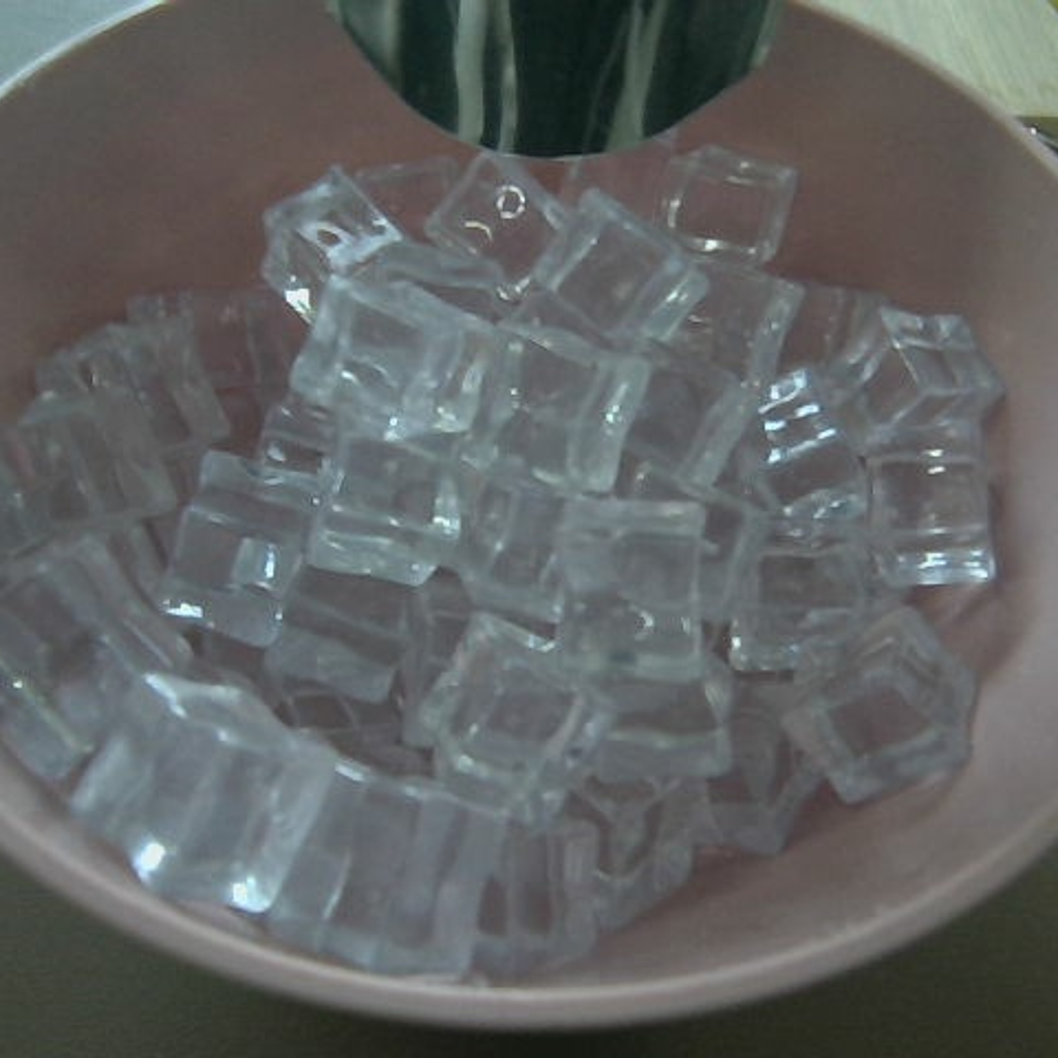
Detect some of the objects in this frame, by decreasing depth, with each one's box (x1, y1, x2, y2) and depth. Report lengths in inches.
1. clear ice cube: [661, 145, 798, 264]; 8.7 in
2. clear ice cube: [425, 152, 566, 295]; 8.0 in
3. clear ice cube: [262, 165, 403, 322]; 7.8 in
4. clear ice cube: [531, 190, 708, 342]; 7.5 in
5. clear ice cube: [868, 425, 996, 586]; 7.4 in
6. clear ice cube: [264, 566, 412, 701]; 6.9 in
7. clear ice cube: [309, 432, 461, 584]; 6.8 in
8. clear ice cube: [463, 326, 648, 492]; 6.8 in
9. clear ice cube: [159, 452, 315, 646]; 6.7 in
10. clear ice cube: [291, 278, 496, 439]; 6.5 in
11. clear ice cube: [785, 606, 976, 802]; 6.5 in
12. clear ice cube: [555, 498, 705, 683]; 6.2 in
13. clear ice cube: [419, 613, 608, 824]; 6.2 in
14. clear ice cube: [264, 763, 505, 976]; 5.4 in
15. clear ice cube: [71, 672, 333, 913]; 5.1 in

